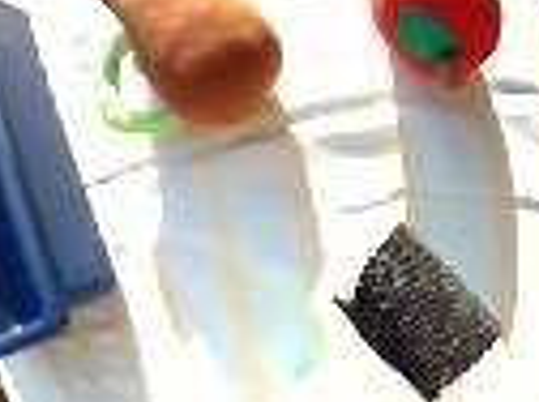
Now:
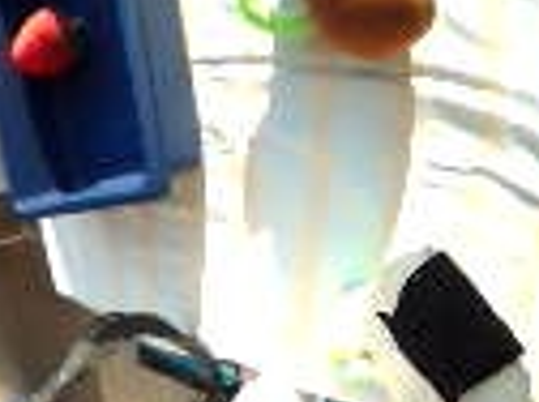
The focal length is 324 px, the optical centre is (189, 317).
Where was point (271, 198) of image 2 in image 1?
[192, 301]
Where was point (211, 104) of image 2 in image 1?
[111, 223]
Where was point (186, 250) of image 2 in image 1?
[127, 375]
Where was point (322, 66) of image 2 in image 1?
[200, 149]
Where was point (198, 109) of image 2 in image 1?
[101, 231]
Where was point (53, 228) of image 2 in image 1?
[9, 374]
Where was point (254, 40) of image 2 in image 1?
[130, 147]
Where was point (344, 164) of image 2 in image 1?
[251, 243]
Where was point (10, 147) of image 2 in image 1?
out of view
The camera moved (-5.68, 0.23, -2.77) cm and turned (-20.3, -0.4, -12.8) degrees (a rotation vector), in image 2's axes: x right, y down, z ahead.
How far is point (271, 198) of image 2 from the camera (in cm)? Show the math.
Same point in image 1: (192, 301)
Lens distortion: too large to triangulate
Depth: about 27.8 cm
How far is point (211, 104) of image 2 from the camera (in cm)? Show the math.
Same point in image 1: (111, 223)
Lens distortion: too large to triangulate
Depth: about 26.5 cm
